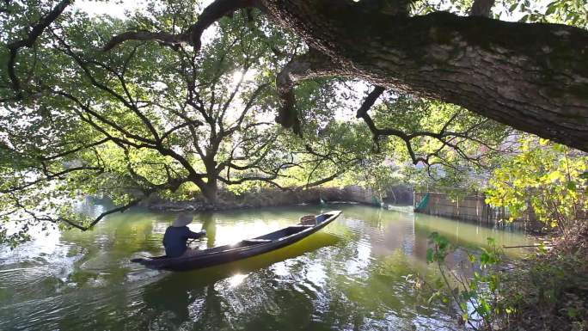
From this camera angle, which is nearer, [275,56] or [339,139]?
[275,56]

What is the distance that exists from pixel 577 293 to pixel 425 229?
14098mm

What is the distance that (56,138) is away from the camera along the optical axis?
26.9 ft

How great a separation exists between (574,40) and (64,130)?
30.7ft

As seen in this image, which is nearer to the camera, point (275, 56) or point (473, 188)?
point (275, 56)

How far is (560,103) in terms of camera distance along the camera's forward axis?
1.56m

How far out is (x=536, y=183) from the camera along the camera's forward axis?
14.2ft

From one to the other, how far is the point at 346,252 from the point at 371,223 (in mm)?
7641

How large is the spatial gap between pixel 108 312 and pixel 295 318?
142 inches

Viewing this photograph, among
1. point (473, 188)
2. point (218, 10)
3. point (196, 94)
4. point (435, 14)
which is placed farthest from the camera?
point (473, 188)

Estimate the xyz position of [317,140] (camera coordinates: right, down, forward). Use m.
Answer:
(0.75, -0.79, 10.80)

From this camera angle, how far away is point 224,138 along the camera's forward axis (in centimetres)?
1159

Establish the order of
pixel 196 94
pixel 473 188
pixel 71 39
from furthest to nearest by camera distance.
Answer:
pixel 473 188 → pixel 196 94 → pixel 71 39

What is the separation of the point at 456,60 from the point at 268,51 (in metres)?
7.01

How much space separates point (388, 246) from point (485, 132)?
5.51 m

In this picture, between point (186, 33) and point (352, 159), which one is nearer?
point (186, 33)

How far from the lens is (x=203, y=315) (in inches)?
260

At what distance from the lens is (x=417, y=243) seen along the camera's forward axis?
13547 millimetres

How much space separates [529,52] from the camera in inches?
62.5

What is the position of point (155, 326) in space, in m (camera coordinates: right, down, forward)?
(-2.49, 2.89, 6.11)

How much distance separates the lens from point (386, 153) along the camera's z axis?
475 inches

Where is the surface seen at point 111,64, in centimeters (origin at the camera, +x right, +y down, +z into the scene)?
(-418, -232, 780)

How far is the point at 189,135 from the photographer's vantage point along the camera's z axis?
10688mm
